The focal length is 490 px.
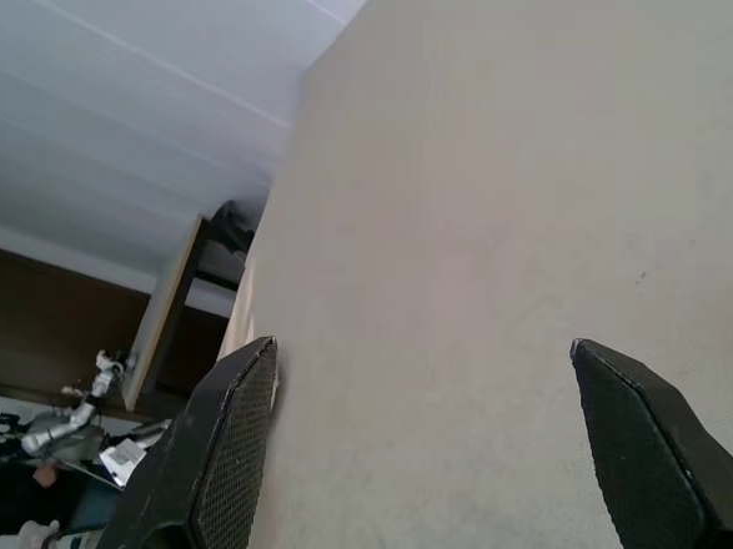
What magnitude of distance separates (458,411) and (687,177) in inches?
5.59

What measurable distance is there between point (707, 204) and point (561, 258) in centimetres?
6.2

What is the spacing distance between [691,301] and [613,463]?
10.9 centimetres

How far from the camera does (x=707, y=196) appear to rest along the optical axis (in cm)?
17.5

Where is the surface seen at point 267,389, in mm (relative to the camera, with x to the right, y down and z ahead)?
(-20, 24, 101)

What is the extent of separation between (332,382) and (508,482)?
198 millimetres

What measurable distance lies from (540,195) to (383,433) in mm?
163

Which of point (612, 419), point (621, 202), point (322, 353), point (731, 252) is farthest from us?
point (322, 353)

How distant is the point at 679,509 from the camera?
0.219 ft

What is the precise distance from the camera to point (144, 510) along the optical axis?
6.2 centimetres

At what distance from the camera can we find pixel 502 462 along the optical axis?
0.209 m

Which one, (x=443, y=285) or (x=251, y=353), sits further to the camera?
(x=443, y=285)

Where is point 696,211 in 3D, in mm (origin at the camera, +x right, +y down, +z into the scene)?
(120, -23, 177)

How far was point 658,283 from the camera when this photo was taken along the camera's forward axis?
0.590 feet

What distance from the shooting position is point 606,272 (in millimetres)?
200

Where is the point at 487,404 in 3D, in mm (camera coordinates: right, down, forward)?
(56, 61, 229)

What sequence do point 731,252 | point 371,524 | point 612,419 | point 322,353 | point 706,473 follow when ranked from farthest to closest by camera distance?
point 322,353, point 371,524, point 731,252, point 612,419, point 706,473

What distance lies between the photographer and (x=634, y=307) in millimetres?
184

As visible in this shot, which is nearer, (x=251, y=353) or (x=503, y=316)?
(x=251, y=353)

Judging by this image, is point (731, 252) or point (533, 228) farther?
point (533, 228)

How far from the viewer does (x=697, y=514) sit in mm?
63

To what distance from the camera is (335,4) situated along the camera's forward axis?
0.799 meters

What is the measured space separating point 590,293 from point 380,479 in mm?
158
